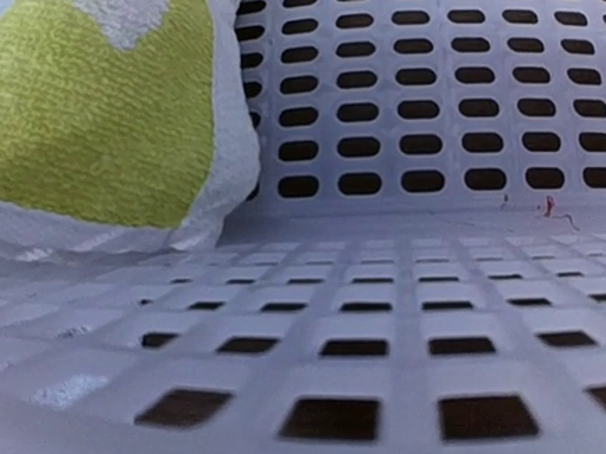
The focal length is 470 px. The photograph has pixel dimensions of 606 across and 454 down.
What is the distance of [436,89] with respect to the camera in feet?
0.397

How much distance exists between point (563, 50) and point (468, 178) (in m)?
0.049

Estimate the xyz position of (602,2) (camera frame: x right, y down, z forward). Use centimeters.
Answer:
(9.0, -6.9, 11.3)

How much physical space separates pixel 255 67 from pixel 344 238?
57 millimetres

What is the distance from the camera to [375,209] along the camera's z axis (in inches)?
4.77

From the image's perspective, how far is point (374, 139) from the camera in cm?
12.3

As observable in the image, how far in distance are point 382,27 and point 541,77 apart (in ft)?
0.156

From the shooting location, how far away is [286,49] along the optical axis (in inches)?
5.18

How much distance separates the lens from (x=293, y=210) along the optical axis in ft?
0.412

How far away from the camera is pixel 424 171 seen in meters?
0.120

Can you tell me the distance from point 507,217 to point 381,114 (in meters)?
0.043

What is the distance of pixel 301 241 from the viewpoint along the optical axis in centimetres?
12.0

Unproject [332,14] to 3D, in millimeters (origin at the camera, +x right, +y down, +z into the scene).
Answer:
(8, -63, 130)

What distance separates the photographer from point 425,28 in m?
0.124

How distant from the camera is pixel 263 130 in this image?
5.10 inches

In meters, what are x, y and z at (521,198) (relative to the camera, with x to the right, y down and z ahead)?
(0.056, -0.007, 0.113)

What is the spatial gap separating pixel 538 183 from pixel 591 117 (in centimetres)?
2.6

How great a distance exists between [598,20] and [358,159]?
8.6cm
